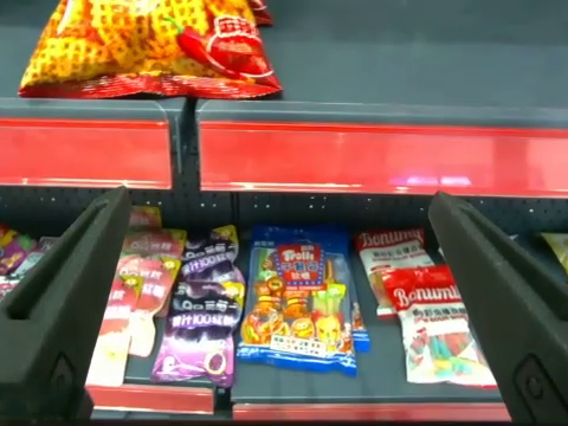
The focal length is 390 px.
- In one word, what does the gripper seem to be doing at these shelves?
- picking
- How far off is the point at (115, 147) from whoever took this picture?
- 21.5 centimetres from the camera.
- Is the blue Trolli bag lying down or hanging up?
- lying down
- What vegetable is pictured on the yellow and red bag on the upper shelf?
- a red chili pepper
- Compute the depth of the point at (230, 406) in camera coordinates.
- 49.9 centimetres.
- I'd like the distance from the camera to the candy bags at (297, 301).
- 54.7 centimetres, roughly.
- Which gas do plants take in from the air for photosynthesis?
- carbon dioxide
